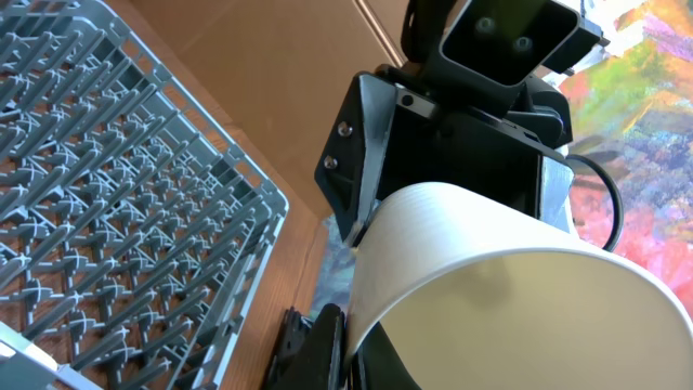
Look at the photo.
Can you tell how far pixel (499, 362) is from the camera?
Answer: about 111 mm
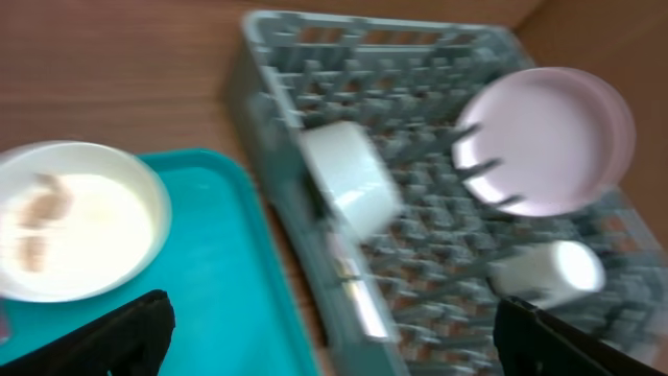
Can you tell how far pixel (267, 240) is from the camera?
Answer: about 330 mm
